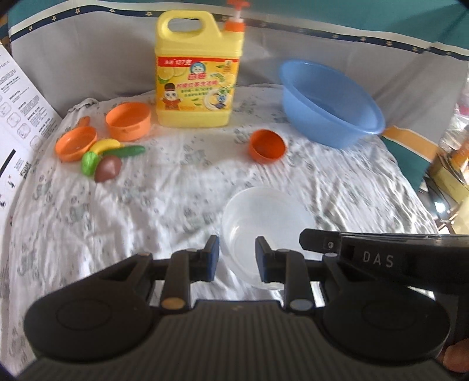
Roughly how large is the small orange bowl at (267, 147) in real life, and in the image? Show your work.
Real size ≈ 6.4 cm
Edge pixels: (255, 131), (275, 161)
Apparent size = sqrt((275 - 255)^2 + (161 - 131)^2) = 36 px
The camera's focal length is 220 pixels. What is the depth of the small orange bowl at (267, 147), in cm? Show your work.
Depth = focal length * real size / apparent size = 220 * 6.4 / 36 = 39.1 cm
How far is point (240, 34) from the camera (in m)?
0.300
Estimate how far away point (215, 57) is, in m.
0.315
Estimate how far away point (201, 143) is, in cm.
38.7
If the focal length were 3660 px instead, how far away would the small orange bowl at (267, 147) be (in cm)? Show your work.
Depth = focal length * real size / apparent size = 3660 * 6.4 / 36 = 650.7 cm
